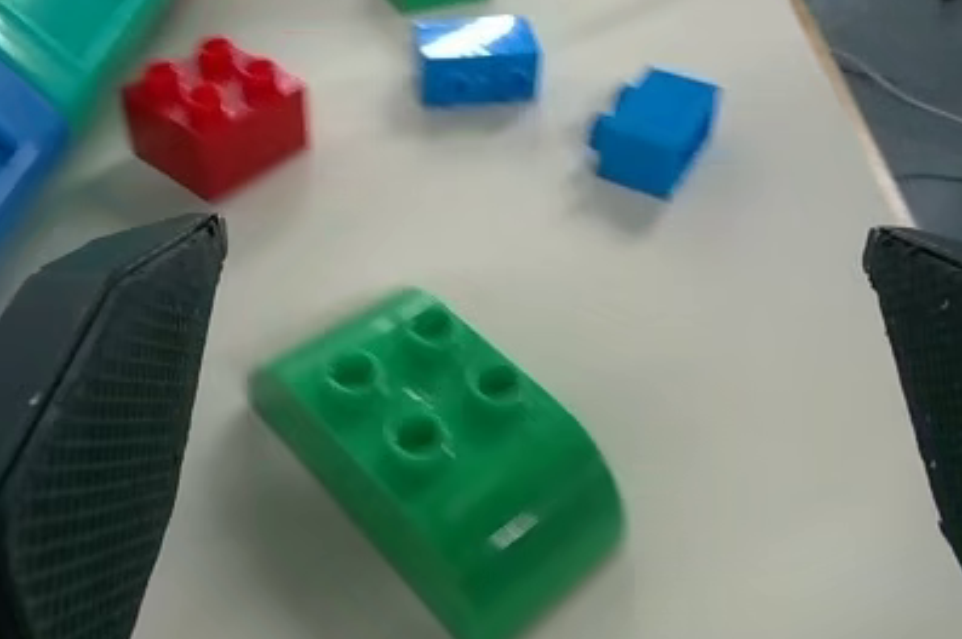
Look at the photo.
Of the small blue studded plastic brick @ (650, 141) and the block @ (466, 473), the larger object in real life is the block.
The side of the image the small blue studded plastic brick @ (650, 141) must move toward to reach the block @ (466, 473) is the left.
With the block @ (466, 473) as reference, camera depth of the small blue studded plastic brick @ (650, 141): farther.
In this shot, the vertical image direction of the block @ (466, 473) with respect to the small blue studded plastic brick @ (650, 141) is down.
